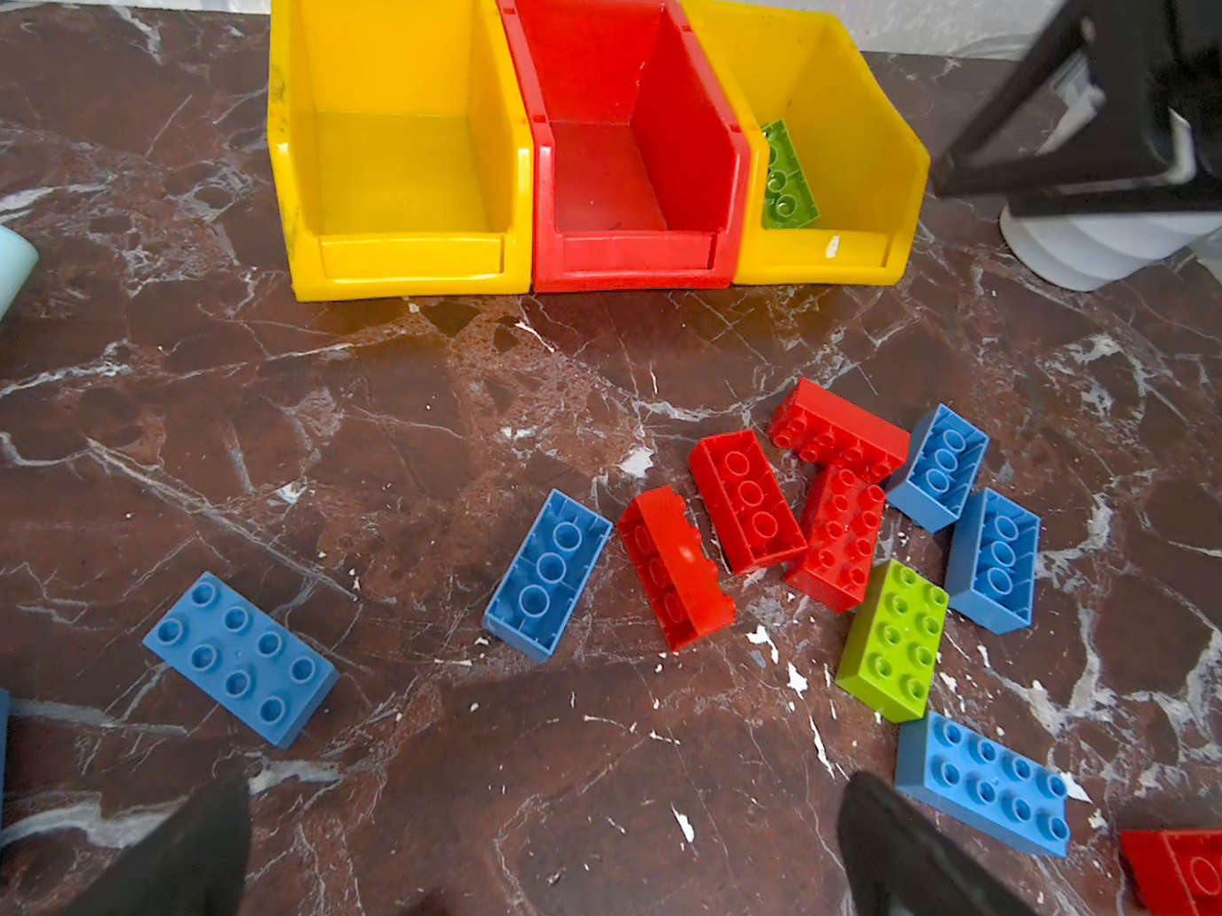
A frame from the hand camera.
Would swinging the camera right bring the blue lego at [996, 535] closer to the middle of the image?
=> Yes
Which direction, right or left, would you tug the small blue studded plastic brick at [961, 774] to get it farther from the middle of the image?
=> Right
